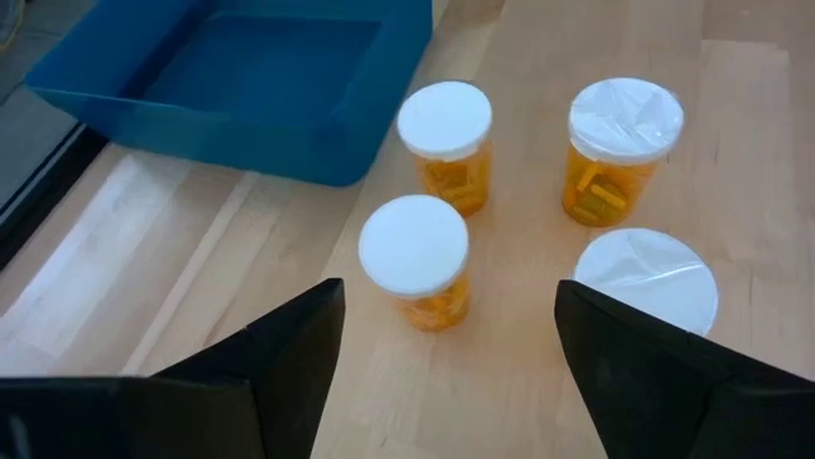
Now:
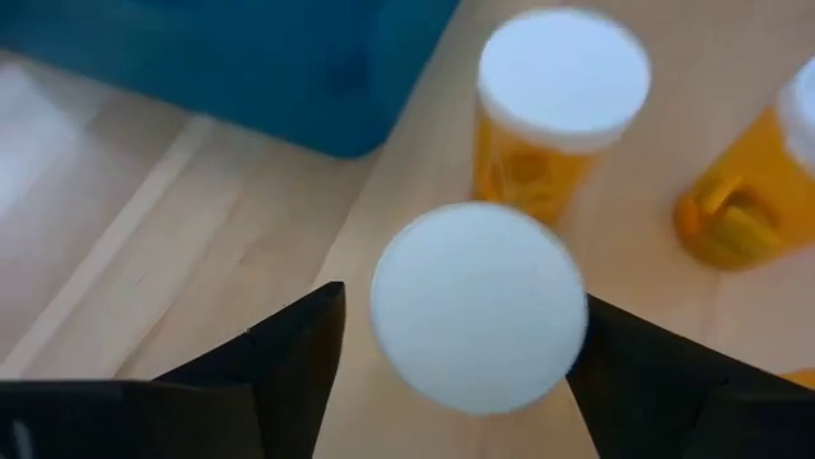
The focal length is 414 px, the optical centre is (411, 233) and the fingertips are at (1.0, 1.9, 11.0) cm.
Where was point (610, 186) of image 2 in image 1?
[520, 184]
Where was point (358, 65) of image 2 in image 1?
[335, 129]
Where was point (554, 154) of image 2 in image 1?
[441, 163]
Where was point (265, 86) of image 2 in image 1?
[286, 148]
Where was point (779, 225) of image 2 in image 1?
[624, 194]
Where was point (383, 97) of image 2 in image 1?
[358, 146]
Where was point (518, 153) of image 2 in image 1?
[428, 167]
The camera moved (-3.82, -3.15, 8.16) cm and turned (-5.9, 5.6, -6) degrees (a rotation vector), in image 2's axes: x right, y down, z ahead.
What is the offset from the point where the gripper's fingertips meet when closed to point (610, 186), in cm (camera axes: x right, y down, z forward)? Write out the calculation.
Match in image 1: (520, 184)
Lens distortion: small
Corrected for the turn = (520, 184) rotated by (5.9, -5.6, 6) degrees = (486, 151)
Parallax in x = 486 − 610 = -124 px
Pixels from centre = 486 − 411 = 75 px
Depth = (focal length × move right − pixels from centre × move ahead) ÷ parallax = (414 × (-3.82) − 75 × 8.16) ÷ (-124) = (-1581.48 − 612) ÷ (-124) = -2193.48 ÷ (-124) = 17.7 cm
Right of the camera = (x − centre x) × depth ÷ focal length = (610 − 411) × 17.7 ÷ 414 = 8.5 cm
Down from the camera = (y − centre y) × depth ÷ focal length = (186 − 233) × 17.7 ÷ 414 = -2.0 cm
From the fingertips = (right, down, depth) − fingertips = (8.5, -2.0, 17.7) − (1.0, 1.9, 11.0) = (7.5, -3.9, 6.7) cm
Between the fingers? no
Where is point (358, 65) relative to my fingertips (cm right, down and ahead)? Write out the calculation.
Match in image 1: (335, 129)
Lens distortion: small
Corrected for the turn = (335, 129) rotated by (5.9, -5.6, 6) degrees = (303, 69)
Parallax in x = 303 − 358 = -55 px
Pixels from centre = 303 − 411 = -108 px
Depth = (focal length × move right − pixels from centre × move ahead) ÷ parallax = (414 × (-3.82) − (-108) × 8.16) ÷ (-55) = (-1581.48 − (-881.28)) ÷ (-55) = -700.2 ÷ (-55) = 12.7 cm
Right of the camera = (x − centre x) × depth ÷ focal length = (358 − 411) × 12.7 ÷ 414 = -1.6 cm
Down from the camera = (y − centre y) × depth ÷ focal length = (65 − 233) × 12.7 ÷ 414 = -5.2 cm
From the fingertips = (right, down, depth) − fingertips = (-1.6, -5.2, 12.7) − (1.0, 1.9, 11.0) = (-2.6, -7.1, 1.7) cm
Between the fingers? no
